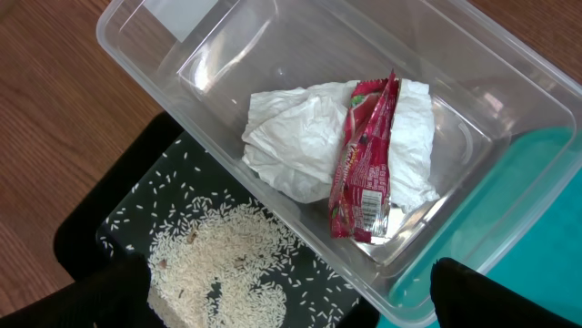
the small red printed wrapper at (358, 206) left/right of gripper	right
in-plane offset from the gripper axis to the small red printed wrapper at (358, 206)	right: 2.1 in, down: 2.5 in
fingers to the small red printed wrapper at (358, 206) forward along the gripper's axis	5.1 in
